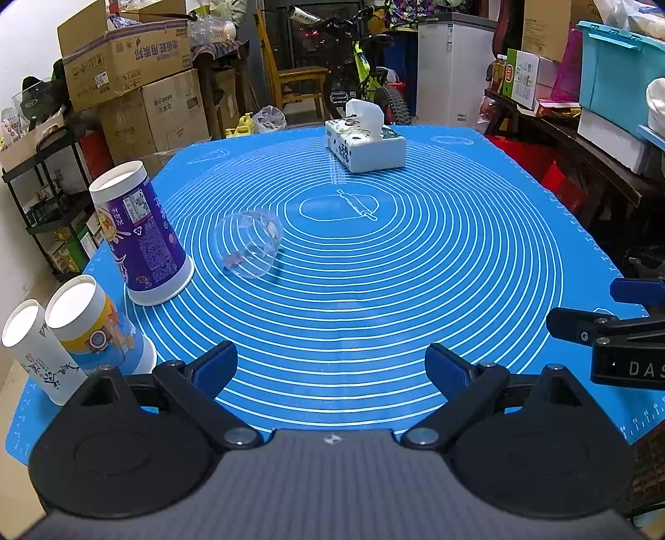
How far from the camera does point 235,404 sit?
19.5cm

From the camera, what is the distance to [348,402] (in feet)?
0.637

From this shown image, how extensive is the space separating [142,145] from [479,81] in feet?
4.879

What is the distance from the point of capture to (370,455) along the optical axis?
5.4 cm

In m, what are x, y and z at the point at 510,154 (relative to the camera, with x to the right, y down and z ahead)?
(0.669, -0.440, 0.974)

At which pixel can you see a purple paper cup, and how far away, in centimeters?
(139, 232), 22.6 centimeters

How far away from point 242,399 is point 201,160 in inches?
19.57

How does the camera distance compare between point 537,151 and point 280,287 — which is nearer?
point 280,287

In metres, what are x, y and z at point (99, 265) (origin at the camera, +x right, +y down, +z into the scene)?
(-0.299, -0.008, 0.316)

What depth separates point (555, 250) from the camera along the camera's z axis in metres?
0.295

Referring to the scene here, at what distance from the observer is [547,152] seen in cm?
87.8

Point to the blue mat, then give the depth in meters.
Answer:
(373, 291), 0.268 meters

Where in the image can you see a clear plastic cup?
(248,243)

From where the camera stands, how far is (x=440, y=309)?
24.8 cm

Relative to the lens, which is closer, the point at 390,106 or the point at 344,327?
the point at 344,327

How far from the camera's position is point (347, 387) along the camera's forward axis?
20.3 cm

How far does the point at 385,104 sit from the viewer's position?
838 millimetres

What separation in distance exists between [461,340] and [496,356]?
0.032 metres

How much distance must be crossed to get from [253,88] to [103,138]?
130.8 centimetres

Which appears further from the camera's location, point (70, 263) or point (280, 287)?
point (70, 263)

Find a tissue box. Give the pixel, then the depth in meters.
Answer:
(365, 145), 0.410 meters
